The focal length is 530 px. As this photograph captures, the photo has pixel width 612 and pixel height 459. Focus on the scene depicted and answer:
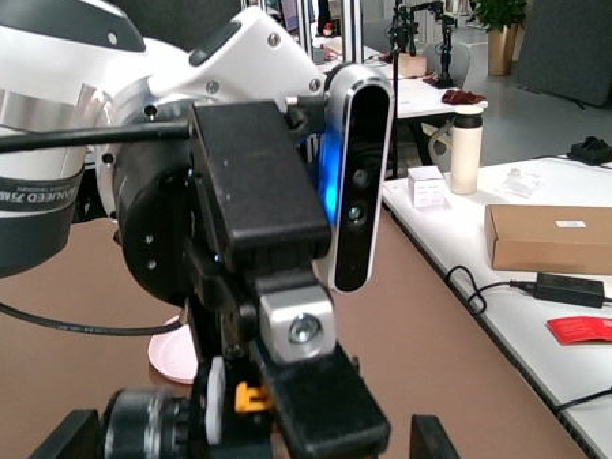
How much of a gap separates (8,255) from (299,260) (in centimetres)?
17.0

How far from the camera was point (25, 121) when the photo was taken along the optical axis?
8.85 inches

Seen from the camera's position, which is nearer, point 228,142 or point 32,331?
point 228,142

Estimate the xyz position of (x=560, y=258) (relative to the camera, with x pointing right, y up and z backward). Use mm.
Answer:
(475, -54, -989)

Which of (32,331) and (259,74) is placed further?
(32,331)

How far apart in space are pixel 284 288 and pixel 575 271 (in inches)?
38.89

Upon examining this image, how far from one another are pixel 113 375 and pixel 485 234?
0.779m

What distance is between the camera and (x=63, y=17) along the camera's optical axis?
0.739ft

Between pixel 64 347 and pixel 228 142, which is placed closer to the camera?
pixel 228 142

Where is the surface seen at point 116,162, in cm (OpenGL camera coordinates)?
(-8.7, 3.1, -23.9)

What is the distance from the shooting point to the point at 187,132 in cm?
19.2

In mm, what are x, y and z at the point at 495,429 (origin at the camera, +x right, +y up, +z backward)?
(243, -258, -678)

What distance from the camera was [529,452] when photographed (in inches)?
25.30

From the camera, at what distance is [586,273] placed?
0.989 meters

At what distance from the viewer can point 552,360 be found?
0.796m

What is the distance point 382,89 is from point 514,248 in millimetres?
885

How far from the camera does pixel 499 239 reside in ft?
3.305

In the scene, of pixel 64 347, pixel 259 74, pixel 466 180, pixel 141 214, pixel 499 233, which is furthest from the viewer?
pixel 466 180

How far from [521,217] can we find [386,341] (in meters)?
0.433

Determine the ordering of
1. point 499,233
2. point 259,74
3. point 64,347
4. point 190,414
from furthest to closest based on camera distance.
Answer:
point 499,233 > point 64,347 > point 259,74 > point 190,414

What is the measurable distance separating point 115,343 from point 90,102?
747 mm

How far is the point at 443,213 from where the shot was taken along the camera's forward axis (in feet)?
4.095

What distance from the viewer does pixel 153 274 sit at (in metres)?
0.227
